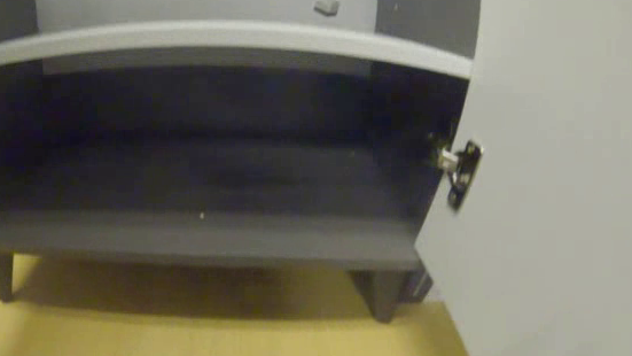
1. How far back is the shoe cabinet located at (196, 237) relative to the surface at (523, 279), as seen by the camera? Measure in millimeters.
97
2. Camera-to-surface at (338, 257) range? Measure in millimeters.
339
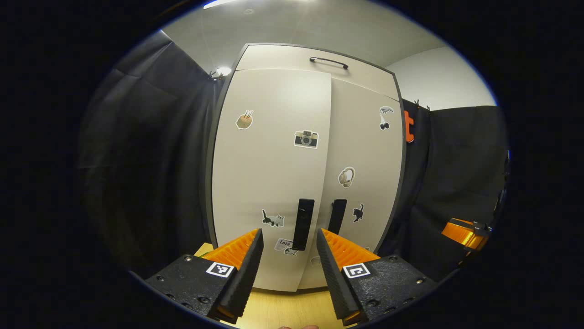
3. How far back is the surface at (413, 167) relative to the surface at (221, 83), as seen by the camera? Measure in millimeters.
123
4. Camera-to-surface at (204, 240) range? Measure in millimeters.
614
